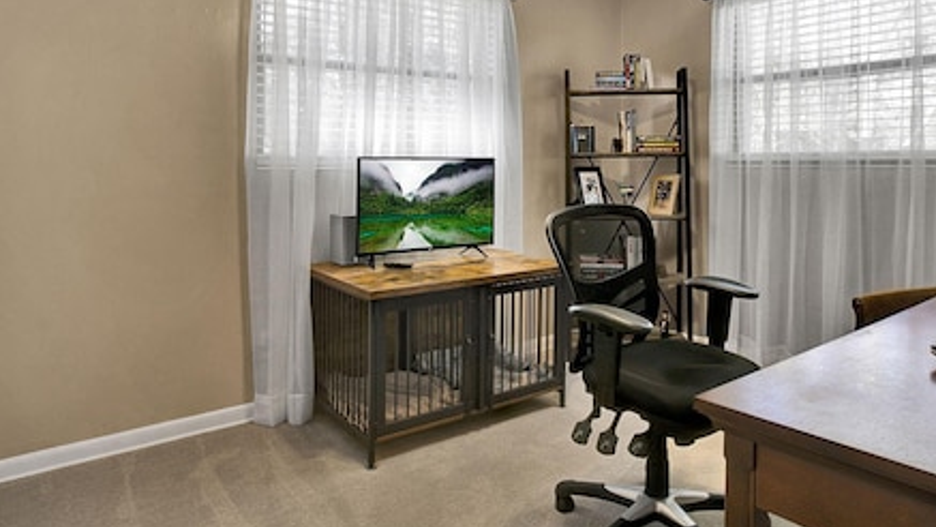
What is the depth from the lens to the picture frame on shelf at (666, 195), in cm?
397.3
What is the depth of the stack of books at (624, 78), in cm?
396.9
